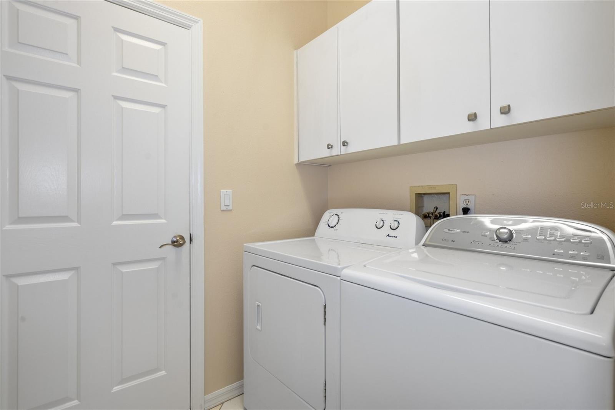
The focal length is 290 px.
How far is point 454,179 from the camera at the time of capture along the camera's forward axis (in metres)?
1.53

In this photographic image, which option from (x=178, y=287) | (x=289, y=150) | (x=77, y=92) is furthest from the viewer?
(x=289, y=150)

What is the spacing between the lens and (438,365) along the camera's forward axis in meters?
0.75

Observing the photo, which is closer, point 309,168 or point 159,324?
point 159,324

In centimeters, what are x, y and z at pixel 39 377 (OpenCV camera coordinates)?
(-111, 72, 122)

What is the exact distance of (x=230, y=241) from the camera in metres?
1.74

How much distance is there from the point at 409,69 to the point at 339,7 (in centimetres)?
118

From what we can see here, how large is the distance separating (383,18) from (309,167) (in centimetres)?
101

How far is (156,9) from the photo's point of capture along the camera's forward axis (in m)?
1.45

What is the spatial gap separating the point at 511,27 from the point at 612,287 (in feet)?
2.88

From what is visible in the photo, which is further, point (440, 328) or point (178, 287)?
point (178, 287)

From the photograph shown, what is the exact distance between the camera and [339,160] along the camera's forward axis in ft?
6.40

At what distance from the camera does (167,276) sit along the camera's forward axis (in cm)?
152

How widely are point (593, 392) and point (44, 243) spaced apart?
1.77m

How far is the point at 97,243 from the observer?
1331 millimetres

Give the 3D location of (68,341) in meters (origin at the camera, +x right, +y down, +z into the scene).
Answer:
(-1.04, 0.59, 1.28)

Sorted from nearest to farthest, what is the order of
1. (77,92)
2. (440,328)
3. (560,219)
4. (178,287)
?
(440,328)
(560,219)
(77,92)
(178,287)

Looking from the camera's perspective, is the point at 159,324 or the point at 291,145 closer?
the point at 159,324

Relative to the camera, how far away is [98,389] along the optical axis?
134 cm

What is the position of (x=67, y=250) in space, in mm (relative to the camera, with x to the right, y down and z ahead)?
(-1039, 198, 1268)

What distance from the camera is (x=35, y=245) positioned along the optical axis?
121cm

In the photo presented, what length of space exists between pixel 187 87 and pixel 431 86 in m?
1.22

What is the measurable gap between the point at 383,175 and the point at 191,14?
1.41m
